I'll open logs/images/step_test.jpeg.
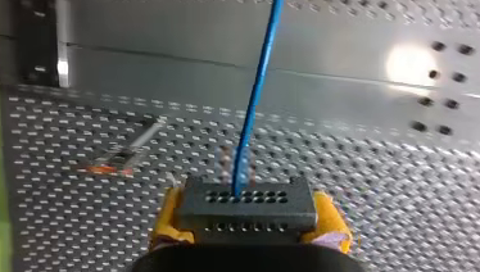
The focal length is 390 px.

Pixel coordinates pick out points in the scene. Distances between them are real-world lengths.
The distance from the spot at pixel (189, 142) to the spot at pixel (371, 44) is 24 centimetres.
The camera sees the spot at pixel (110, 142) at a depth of 47 centimetres.
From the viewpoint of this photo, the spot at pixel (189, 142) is 47 centimetres away.
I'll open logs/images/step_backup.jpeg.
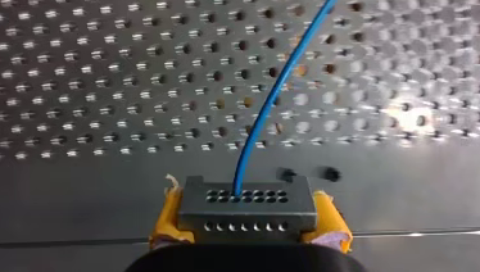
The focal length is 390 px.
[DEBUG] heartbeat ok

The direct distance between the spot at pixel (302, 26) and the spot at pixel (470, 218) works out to 18 centimetres.
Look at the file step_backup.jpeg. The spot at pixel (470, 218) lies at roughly 27 centimetres from the camera.
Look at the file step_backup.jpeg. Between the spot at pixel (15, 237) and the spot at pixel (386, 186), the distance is 28 centimetres.
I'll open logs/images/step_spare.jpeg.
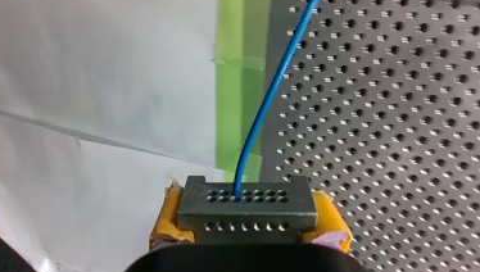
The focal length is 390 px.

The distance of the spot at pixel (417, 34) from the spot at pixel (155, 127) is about 28 centimetres.
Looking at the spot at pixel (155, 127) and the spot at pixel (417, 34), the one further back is the spot at pixel (155, 127).
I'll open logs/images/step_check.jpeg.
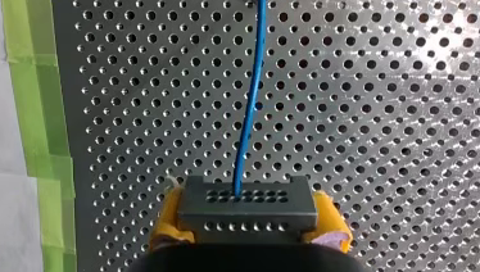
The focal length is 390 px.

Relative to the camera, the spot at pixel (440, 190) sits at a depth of 37 centimetres.
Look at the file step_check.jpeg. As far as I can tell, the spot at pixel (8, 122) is 40 centimetres from the camera.
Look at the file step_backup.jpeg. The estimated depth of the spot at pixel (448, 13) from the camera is 26 centimetres.
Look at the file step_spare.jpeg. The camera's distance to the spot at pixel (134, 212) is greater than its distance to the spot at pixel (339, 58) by 15 centimetres.
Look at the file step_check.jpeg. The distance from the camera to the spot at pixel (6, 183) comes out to 42 centimetres.
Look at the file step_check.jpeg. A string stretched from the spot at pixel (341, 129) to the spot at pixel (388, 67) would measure 7 centimetres.
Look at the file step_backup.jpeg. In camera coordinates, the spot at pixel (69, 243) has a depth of 30 centimetres.
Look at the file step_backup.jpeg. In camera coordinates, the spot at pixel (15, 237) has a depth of 30 centimetres.
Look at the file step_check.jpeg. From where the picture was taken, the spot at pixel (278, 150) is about 38 centimetres away.
